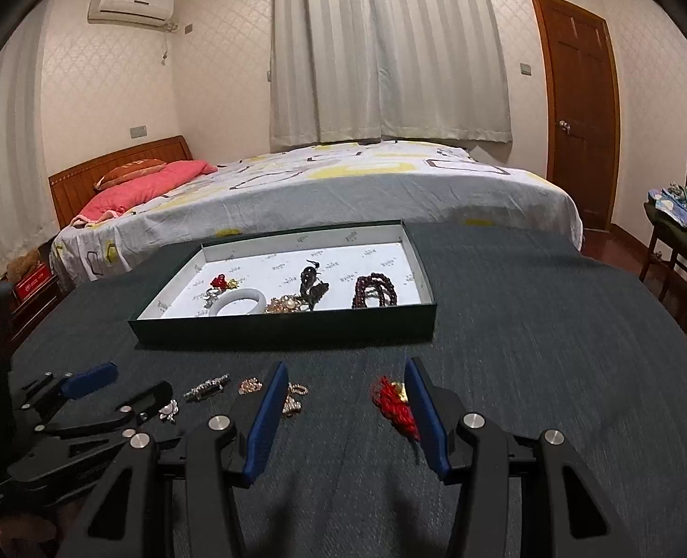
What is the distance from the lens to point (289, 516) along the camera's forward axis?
11.8cm

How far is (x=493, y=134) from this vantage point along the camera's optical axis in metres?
1.561

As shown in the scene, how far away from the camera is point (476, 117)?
5.000ft

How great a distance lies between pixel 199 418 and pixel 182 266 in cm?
26.8

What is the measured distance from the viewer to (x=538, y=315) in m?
0.236

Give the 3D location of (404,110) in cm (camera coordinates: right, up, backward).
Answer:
(39.3, 111.0, -159.6)

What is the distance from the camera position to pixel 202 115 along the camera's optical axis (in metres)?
1.841

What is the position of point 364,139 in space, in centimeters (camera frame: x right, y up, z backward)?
(13.9, 93.7, -173.6)

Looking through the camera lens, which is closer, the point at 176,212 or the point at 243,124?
the point at 176,212

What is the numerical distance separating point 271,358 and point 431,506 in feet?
0.577

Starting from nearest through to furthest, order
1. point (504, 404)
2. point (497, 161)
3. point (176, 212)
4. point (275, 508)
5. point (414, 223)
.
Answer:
1. point (275, 508)
2. point (504, 404)
3. point (414, 223)
4. point (176, 212)
5. point (497, 161)

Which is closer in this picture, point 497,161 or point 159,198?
point 159,198

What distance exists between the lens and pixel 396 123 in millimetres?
1664

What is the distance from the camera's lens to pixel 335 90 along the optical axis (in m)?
1.596

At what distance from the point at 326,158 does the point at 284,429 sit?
3.482ft

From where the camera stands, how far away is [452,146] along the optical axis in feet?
5.561

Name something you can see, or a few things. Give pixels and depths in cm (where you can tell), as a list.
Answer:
- white bangle (241, 303)
- red knot ornament (221, 282): 34.2 cm
- shallow dark green tray (297, 328): 23.8 cm
- red tassel charm (397, 405): 17.3 cm
- bed (343, 189): 57.7 cm

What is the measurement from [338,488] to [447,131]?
1956 millimetres
